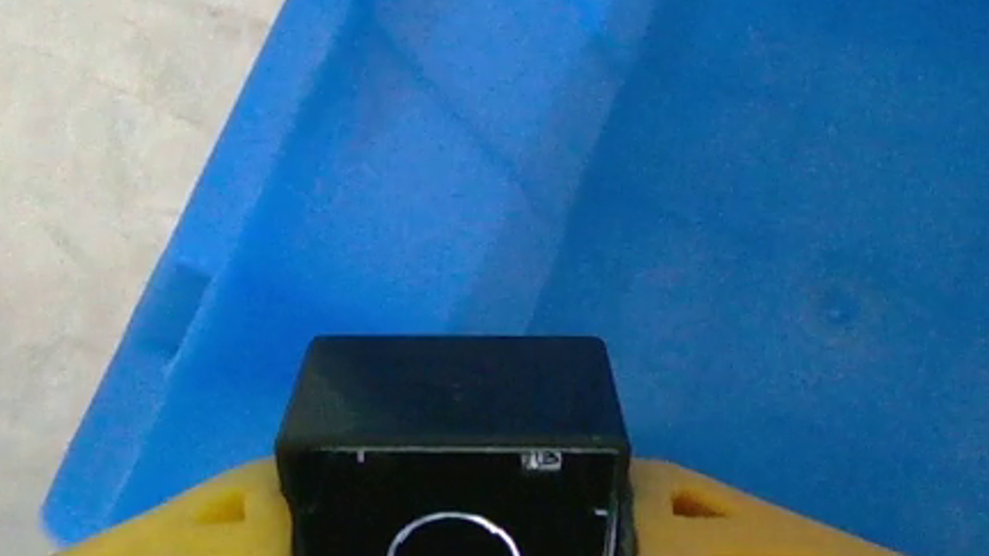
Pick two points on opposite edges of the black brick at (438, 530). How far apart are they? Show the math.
Real size ≈ 2.9 cm
Opposite edges: (294, 530), (630, 530)
Size in the image = 630 − 294 = 336 px
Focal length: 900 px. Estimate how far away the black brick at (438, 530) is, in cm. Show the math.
Depth = focal length × real size ÷ size in the image = 900 × 2.9 ÷ 336 = 7.8 cm
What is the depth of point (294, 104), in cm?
11.7
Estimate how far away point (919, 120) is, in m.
0.19
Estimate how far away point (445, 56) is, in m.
0.15
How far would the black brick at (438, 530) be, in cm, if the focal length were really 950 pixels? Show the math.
Depth = focal length × real size ÷ size in the image = 950 × 2.9 ÷ 336 = 8.2 cm
